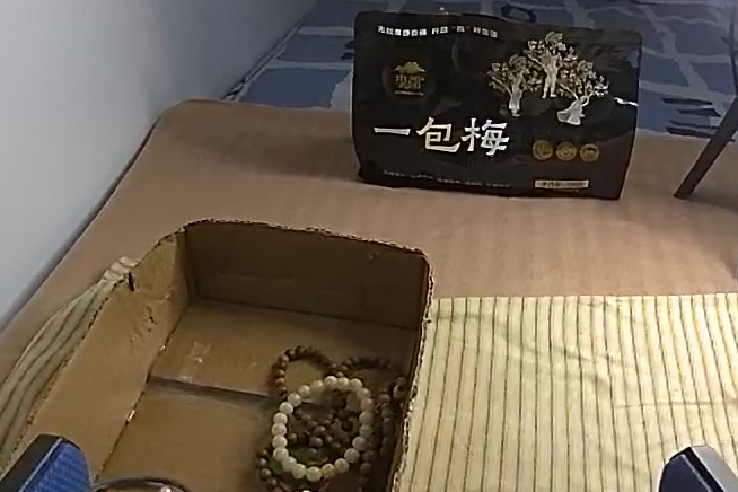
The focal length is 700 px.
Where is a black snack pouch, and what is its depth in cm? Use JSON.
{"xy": [492, 105], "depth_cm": 54.6}
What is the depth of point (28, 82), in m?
0.473
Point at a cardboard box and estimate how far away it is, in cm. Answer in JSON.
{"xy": [167, 380], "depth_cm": 39.9}
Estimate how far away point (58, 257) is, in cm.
53.4
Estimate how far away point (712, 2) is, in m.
1.138
